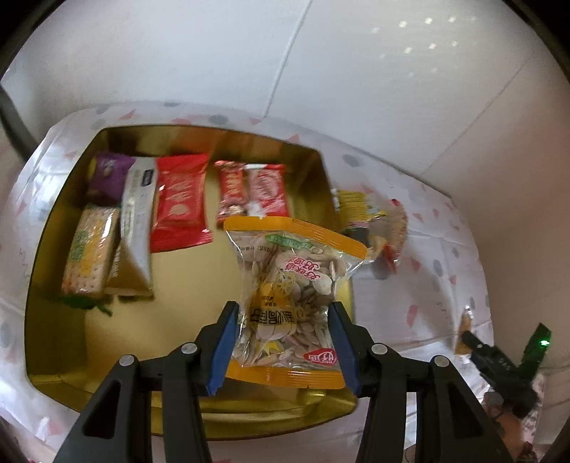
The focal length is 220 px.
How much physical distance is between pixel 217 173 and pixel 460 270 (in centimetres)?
47.3

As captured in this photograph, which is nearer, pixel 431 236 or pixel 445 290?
pixel 445 290

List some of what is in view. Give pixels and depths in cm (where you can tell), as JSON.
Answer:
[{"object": "cracker pack", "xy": [89, 249]}, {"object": "purple packet", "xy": [107, 175], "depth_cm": 16.1}, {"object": "yellow packet", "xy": [356, 210], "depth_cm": 24.7}, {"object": "gold tray", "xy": [53, 249]}, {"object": "red-ended cracker stick", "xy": [394, 228], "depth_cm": 27.1}]

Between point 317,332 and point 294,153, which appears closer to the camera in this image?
point 317,332

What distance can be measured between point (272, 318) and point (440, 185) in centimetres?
57.8

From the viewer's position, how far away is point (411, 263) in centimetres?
28.9

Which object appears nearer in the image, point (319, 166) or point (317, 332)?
point (317, 332)

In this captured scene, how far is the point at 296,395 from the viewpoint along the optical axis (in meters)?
0.166

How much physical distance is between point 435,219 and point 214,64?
491 mm

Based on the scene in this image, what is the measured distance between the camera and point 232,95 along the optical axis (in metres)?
0.285

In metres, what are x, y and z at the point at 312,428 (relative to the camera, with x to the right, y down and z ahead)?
(0.027, 0.176, 0.154)

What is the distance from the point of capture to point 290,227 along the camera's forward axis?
113mm

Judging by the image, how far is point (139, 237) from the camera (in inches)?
6.55

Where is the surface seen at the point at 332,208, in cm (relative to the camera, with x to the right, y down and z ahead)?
(4.7, -3.6, 20.6)

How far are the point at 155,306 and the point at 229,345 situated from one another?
0.115 metres

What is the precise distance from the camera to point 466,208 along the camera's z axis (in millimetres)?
528

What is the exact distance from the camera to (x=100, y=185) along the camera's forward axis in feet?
0.521

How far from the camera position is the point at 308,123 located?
1.106 ft
